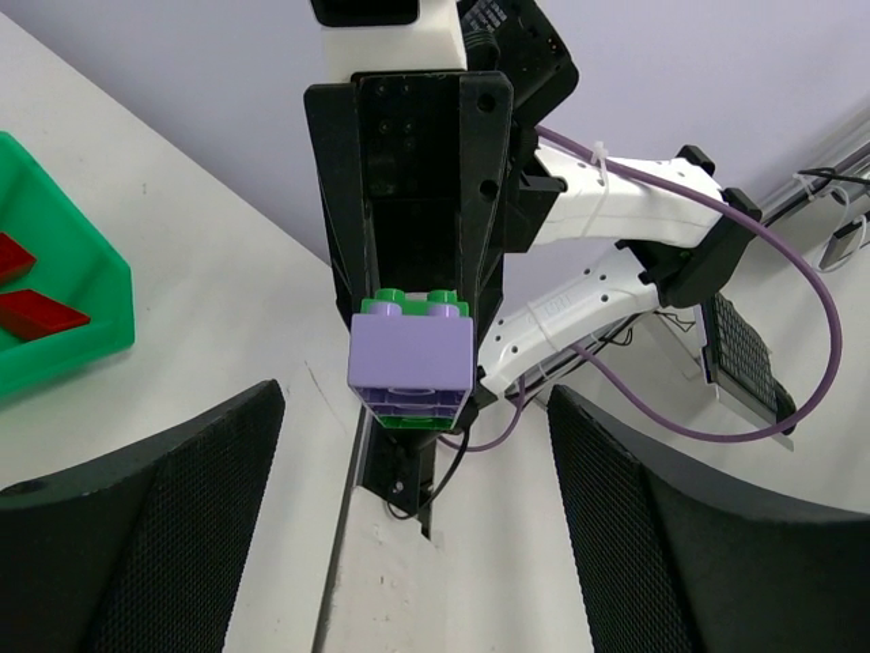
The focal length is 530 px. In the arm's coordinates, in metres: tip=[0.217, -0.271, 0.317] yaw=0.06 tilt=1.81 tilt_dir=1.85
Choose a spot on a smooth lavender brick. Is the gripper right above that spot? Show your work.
Smooth lavender brick: pixel (411, 357)
Going straight down, the gripper lands at: (412, 393)
Offset right in the image ≈ -0.010 m
Offset up in the image ≈ -0.006 m, after correcting for the viewing angle (in raw pixels, the point is above the landing spot)
Image right, in the arm's axes = (cos(yaw), sin(yaw)) = (cos(0.06), sin(0.06)) = (0.998, 0.060)
Image up, in the arm's axes = (-sin(yaw), cos(yaw)) = (-0.060, 0.998)
Move = offset right × image right + offset up × image up = -0.010 × (0.998, 0.060) + (-0.006) × (-0.060, 0.998) = (-0.010, -0.007) m
Target = tip + move = (0.217, -0.271) + (-0.010, -0.007) = (0.207, -0.278) m
Distance to move = √((-0.010)² + (-0.007)²) = 0.012 m
Lined up (within 0.02 m)? 0.012 < 0.02, so yes
